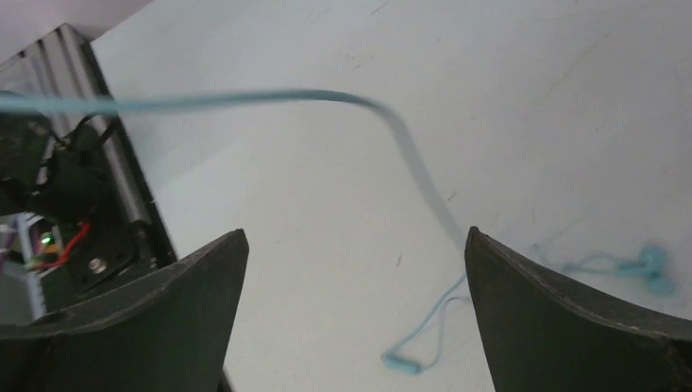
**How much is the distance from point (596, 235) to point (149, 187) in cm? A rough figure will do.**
42 centimetres.

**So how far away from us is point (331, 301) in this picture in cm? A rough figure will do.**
33 centimetres.

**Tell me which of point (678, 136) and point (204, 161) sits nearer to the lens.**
Point (678, 136).

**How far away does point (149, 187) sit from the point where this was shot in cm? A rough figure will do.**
43 centimetres.

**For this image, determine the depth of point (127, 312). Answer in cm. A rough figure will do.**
8 centimetres.

